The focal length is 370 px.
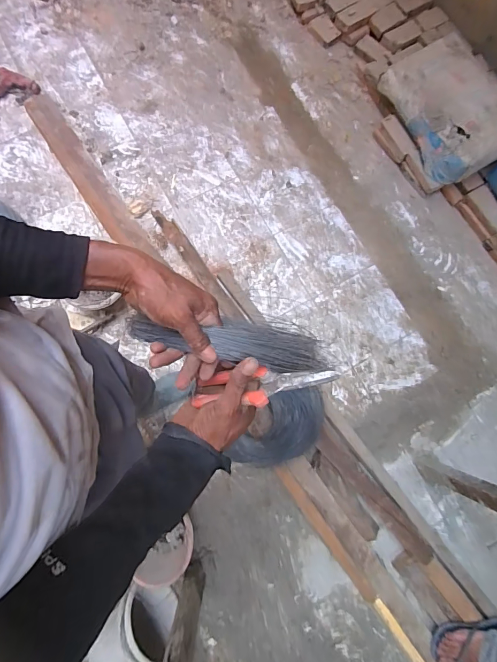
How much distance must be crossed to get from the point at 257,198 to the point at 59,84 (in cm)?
100.3

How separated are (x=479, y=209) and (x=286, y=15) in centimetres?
118.3

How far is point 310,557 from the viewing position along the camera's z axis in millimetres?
1365

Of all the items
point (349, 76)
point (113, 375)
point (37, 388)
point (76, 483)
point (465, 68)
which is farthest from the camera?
point (349, 76)

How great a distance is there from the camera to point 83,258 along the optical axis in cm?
38.9

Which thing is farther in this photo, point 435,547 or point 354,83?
point 354,83

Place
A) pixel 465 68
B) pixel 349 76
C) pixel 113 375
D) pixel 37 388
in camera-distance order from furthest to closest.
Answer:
1. pixel 349 76
2. pixel 465 68
3. pixel 113 375
4. pixel 37 388

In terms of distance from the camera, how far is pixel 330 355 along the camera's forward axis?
141.0 cm

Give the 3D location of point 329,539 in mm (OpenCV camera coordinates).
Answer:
(266, 657, 1308)

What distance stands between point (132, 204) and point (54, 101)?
57.9 centimetres

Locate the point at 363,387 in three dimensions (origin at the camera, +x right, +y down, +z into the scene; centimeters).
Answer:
(41.6, 18.3, 138.3)

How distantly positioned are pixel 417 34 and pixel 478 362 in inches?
53.47

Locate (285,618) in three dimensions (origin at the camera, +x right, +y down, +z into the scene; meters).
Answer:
(0.120, 0.899, 1.320)

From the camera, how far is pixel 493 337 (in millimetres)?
1413

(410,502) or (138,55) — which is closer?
(410,502)

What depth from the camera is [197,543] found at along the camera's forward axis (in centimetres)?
132.4

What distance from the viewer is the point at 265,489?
1.358 metres

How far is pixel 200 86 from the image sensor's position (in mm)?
1489

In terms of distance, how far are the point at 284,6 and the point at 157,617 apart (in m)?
2.270

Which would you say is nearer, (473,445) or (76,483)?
(76,483)

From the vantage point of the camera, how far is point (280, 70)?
149.7 centimetres

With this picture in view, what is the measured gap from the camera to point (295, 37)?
149.9 centimetres

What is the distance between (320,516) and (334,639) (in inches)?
14.72
